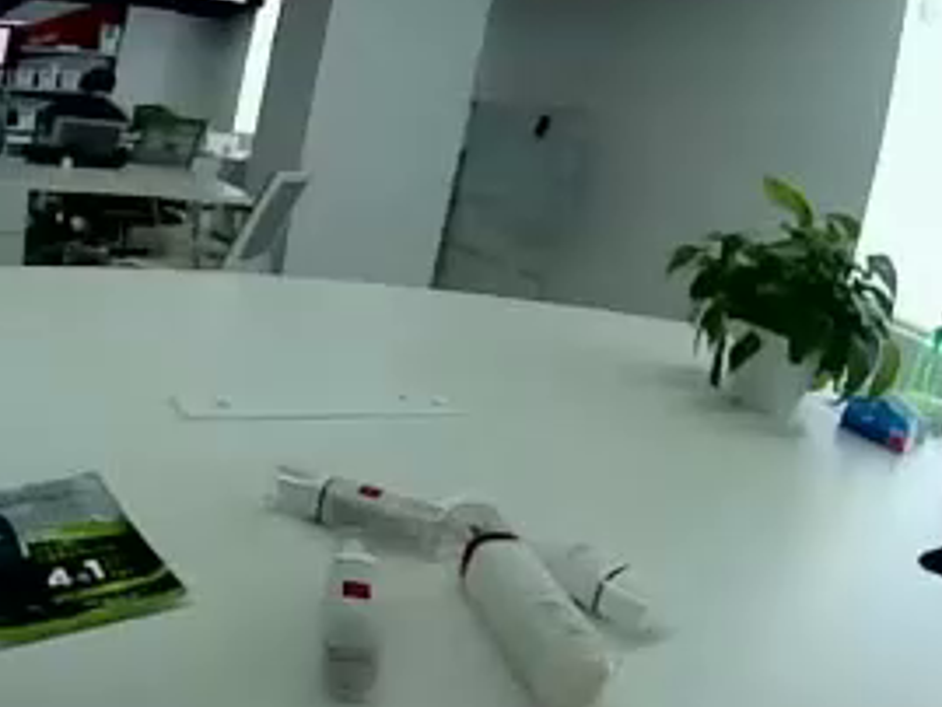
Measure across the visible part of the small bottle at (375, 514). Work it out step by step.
Real size: about 11.8 cm
Endpoints: (277, 484), (438, 534)
Size in pixels = sqrt((438 - 277)^2 + (534 - 484)^2) = 169 px
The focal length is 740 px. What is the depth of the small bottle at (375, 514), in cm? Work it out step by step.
Depth = focal length * real size / size in pixels = 740 * 11.8 / 169 = 51.7 cm
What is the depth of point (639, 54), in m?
2.986
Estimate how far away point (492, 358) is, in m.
1.022
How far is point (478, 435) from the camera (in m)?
0.730
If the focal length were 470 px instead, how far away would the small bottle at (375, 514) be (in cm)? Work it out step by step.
Depth = focal length * real size / size in pixels = 470 * 11.8 / 169 = 32.8 cm
